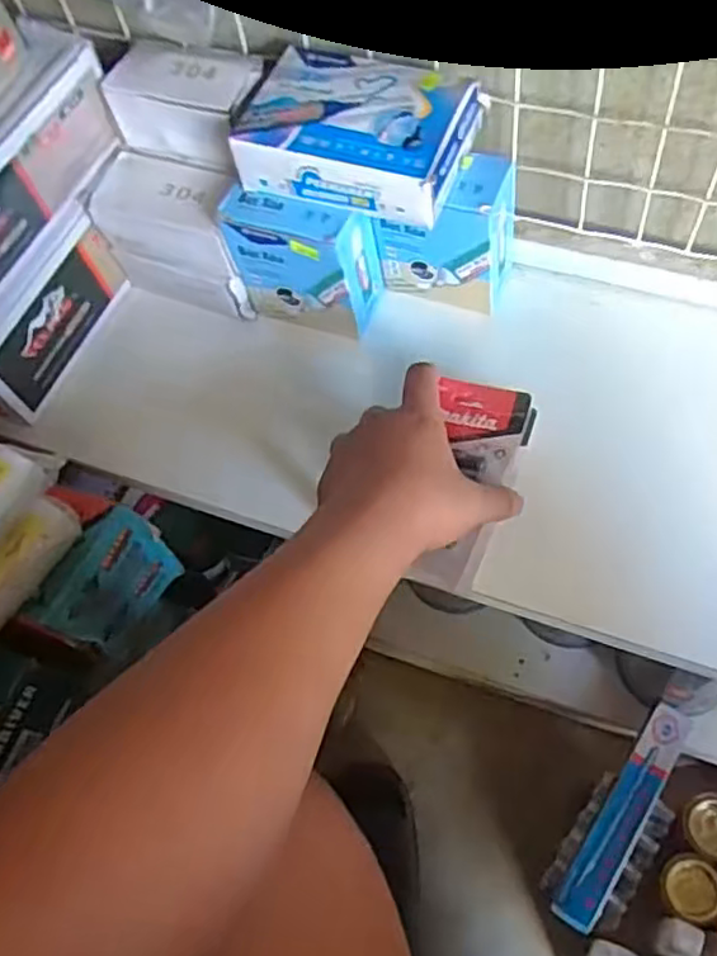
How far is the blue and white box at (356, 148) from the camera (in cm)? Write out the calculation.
Opposite edges: (239, 108), (464, 156)
True size ≈ 15.7 cm
Size in the image = √((464 − 239)² + (156 − 108)²) = 230 px
Focal length ≈ 780 px
Depth = focal length × true size / size in the image = 780 × 15.7 / 230 = 53.2 cm
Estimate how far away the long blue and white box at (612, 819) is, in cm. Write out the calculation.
Opposite edges: (675, 709), (567, 925)
True size ≈ 21.3 cm
Size in the image = √((675 − 567)² + (925 − 709)²) = 241 px
Depth = focal length × true size / size in the image = 780 × 21.3 / 241 = 68.9 cm
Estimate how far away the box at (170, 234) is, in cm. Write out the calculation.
Opposite edges: (119, 153), (249, 318)
True size ≈ 16.5 cm
Size in the image = √((249 − 119)² + (318 − 153)²) = 210 px
Depth = focal length × true size / size in the image = 780 × 16.5 / 210 = 61.3 cm
